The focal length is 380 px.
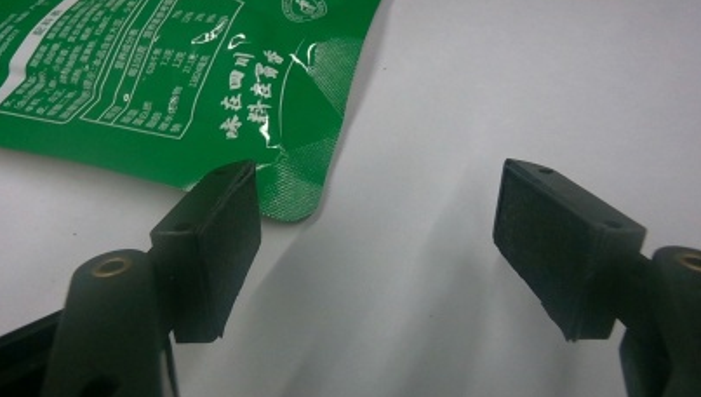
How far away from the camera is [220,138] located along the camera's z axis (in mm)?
124

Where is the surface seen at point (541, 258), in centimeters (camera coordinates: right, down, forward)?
(4.2, 1.3, 8.3)

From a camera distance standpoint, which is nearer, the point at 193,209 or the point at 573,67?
the point at 193,209

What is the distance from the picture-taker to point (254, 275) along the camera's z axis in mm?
112

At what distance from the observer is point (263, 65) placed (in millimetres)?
136

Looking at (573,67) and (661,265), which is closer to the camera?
(661,265)

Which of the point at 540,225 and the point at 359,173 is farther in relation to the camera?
the point at 359,173

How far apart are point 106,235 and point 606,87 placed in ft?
0.617

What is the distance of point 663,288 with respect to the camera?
60 mm

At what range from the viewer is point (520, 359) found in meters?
0.101

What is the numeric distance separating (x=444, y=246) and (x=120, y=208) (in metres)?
0.104

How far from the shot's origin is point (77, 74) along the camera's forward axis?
0.137 meters

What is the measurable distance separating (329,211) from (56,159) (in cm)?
9.8

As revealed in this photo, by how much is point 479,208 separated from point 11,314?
0.465 feet

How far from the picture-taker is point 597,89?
14.7 centimetres

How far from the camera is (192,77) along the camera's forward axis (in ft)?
0.436

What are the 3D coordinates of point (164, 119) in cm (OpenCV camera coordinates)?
(-6.3, -2.7, 12.8)

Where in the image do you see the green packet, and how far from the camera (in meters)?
[157,84], 0.133 meters
